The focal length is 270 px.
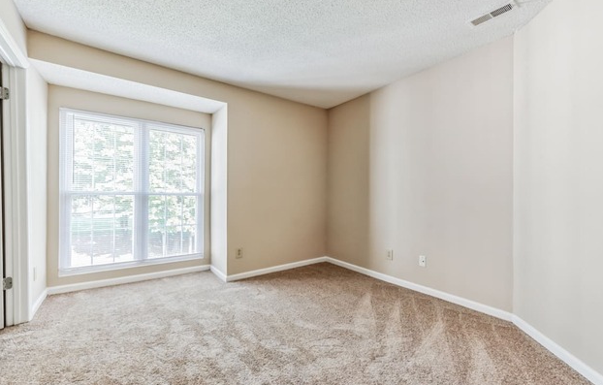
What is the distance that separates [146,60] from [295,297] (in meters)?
2.97

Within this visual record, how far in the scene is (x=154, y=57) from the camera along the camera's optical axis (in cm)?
279

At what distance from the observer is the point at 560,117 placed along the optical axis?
1933 millimetres

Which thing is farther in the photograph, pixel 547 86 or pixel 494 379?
pixel 547 86

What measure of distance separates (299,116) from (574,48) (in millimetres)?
2972

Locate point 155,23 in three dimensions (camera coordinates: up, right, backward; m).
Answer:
(1.39, -1.20, -2.23)

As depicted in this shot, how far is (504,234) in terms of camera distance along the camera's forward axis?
7.92ft

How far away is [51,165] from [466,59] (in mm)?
4406

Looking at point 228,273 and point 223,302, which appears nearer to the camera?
point 223,302

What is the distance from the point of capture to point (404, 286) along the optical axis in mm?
3189

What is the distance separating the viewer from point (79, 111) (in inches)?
118

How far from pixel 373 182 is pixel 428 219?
35.3 inches

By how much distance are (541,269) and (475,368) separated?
971 millimetres

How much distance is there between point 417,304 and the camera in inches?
107

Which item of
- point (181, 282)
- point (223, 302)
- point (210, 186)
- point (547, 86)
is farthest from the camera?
point (210, 186)

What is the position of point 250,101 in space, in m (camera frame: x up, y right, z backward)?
(1.23, -0.69, -3.67)

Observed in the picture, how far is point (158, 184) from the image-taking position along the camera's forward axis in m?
3.52

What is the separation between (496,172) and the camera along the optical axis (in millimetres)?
2459

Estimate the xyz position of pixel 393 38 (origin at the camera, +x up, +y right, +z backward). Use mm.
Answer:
(1367, 812, -2433)

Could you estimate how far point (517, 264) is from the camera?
2324 mm

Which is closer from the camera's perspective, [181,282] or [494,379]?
[494,379]

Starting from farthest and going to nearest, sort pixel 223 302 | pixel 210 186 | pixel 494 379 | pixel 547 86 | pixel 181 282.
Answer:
pixel 210 186 > pixel 181 282 > pixel 223 302 > pixel 547 86 > pixel 494 379

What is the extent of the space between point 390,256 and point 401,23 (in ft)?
8.14
